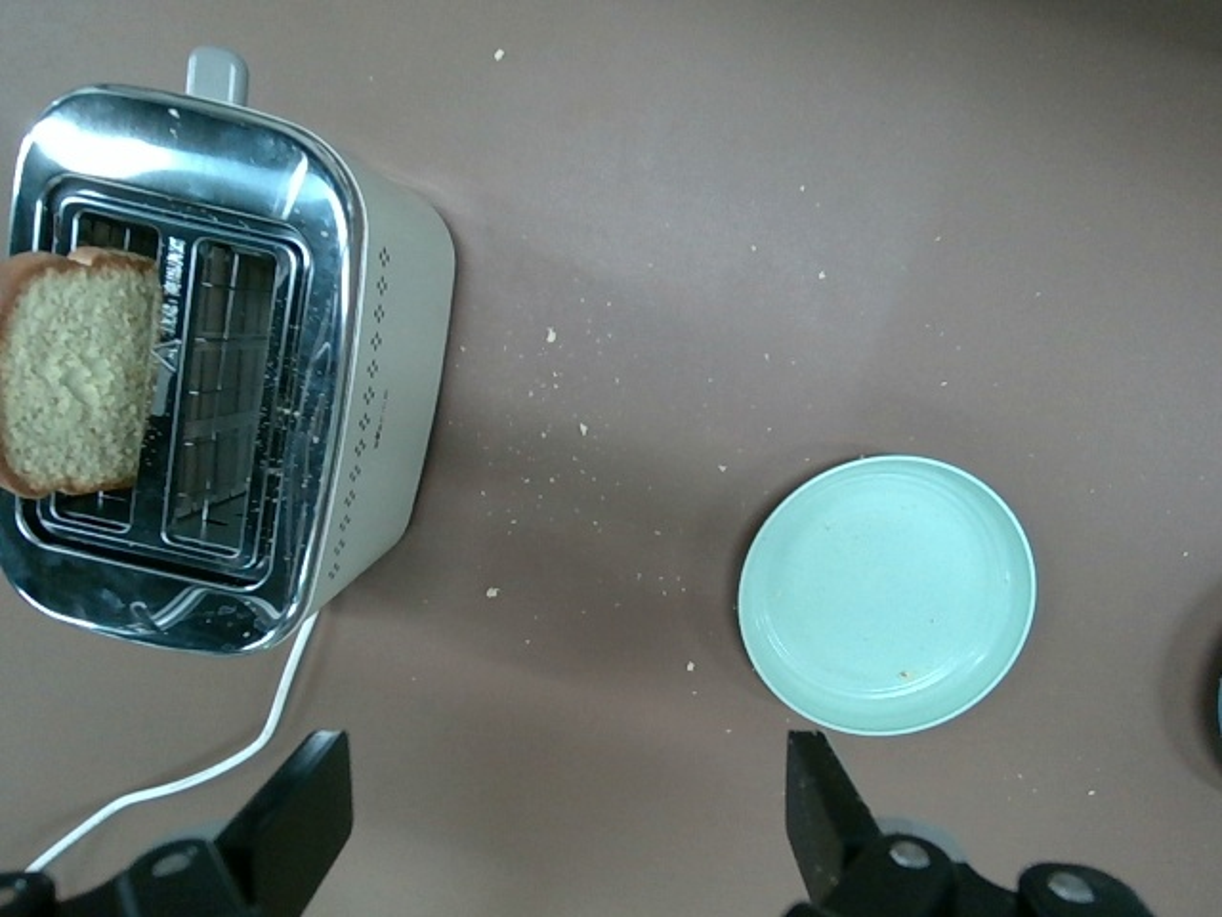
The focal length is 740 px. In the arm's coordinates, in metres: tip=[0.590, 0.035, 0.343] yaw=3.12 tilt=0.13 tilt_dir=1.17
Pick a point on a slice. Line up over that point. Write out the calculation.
Slice: at (79, 314)
Spot straight below the gripper: (626, 452)
Gap right in the image ≈ -0.217 m
Gap up in the image ≈ 0.098 m
Image right, in the arm's axes = (cos(yaw), sin(yaw)) = (cos(3.12), sin(3.12)) = (-1.000, 0.022)
Image up, in the arm's axes = (-sin(yaw), cos(yaw)) = (-0.022, -1.000)
Move = gap right × image right + gap up × image up = -0.217 × (-1.000, 0.022) + 0.098 × (-0.022, -1.000) = (0.215, -0.103) m
New position = tip + move = (0.590, 0.035) + (0.215, -0.103) = (0.805, -0.068) m
Length of the move = √(0.215² + (-0.103)²) = 0.238 m
Lined up before the move (within 0.02 m)? 0.238 ≥ 0.02, so no
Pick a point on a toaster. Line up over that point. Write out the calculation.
Toaster: at (308, 268)
Spot straight below the gripper: (626, 452)
Gap right in the image ≈ -0.127 m
Gap up in the image ≈ 0.115 m
Image right, in the arm's axes = (cos(yaw), sin(yaw)) = (cos(3.12), sin(3.12)) = (-1.000, 0.022)
Image up, in the arm's axes = (-sin(yaw), cos(yaw)) = (-0.022, -1.000)
Move = gap right × image right + gap up × image up = -0.127 × (-1.000, 0.022) + 0.115 × (-0.022, -1.000) = (0.124, -0.118) m
New position = tip + move = (0.590, 0.035) + (0.124, -0.118) = (0.714, -0.083) m
Length of the move = √(0.124² + (-0.118)²) = 0.171 m
Lined up before the move (within 0.02 m)? 0.171 ≥ 0.02, so no
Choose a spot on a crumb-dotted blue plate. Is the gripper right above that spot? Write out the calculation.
Crumb-dotted blue plate: at (888, 583)
Spot straight below the gripper: (626, 452)
Gap right in the image ≈ 0.182 m
Gap up in the image ≈ -0.093 m
Image right, in the arm's axes = (cos(yaw), sin(yaw)) = (cos(3.12), sin(3.12)) = (-1.000, 0.022)
Image up, in the arm's axes = (-sin(yaw), cos(yaw)) = (-0.022, -1.000)
Move = gap right × image right + gap up × image up = 0.182 × (-1.000, 0.022) + (-0.093) × (-0.022, -1.000) = (-0.180, 0.097) m
New position = tip + move = (0.590, 0.035) + (-0.180, 0.097) = (0.410, 0.132) m
Length of the move = √((-0.180)² + 0.097²) = 0.204 m
Lined up (within 0.02 m)? 0.204 ≥ 0.02, so no
